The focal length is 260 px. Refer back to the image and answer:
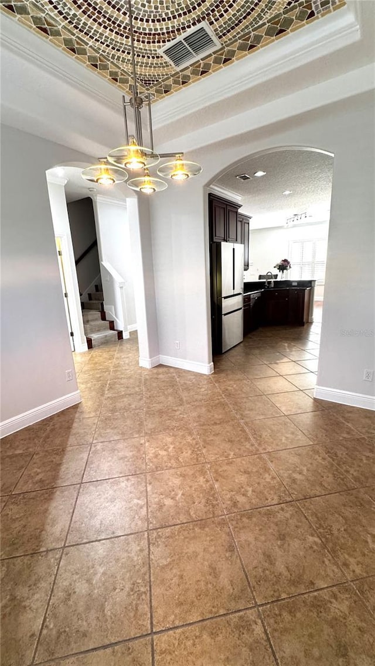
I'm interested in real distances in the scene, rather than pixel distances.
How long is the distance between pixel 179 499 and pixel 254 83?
3.15 metres

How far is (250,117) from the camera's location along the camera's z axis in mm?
2357

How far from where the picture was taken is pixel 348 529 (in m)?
1.41

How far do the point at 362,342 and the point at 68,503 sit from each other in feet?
9.08

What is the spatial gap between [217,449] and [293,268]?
8.53 meters

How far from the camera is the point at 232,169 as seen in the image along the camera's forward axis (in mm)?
3459

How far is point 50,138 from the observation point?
242 cm

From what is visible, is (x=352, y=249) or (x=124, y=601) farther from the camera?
(x=352, y=249)

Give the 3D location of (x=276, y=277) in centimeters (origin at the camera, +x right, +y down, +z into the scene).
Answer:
(264, -164, 758)

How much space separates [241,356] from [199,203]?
7.80 ft

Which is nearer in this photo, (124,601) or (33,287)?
(124,601)

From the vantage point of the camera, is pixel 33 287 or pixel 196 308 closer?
pixel 33 287

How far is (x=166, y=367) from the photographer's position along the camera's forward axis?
3936mm

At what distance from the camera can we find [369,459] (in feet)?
6.30

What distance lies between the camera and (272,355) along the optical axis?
4238mm

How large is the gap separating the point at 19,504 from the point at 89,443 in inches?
25.2

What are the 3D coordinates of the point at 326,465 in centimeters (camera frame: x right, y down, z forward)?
(101, 97, 187)

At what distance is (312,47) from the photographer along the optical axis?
1.79 m

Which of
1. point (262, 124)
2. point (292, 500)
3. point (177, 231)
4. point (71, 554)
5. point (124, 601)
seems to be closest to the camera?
point (124, 601)

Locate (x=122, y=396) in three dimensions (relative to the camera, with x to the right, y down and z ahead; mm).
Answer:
(-785, 764, 3080)

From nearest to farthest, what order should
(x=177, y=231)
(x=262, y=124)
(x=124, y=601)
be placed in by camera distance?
(x=124, y=601)
(x=262, y=124)
(x=177, y=231)

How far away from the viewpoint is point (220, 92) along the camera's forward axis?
219cm

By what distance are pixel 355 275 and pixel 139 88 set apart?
2.57 meters
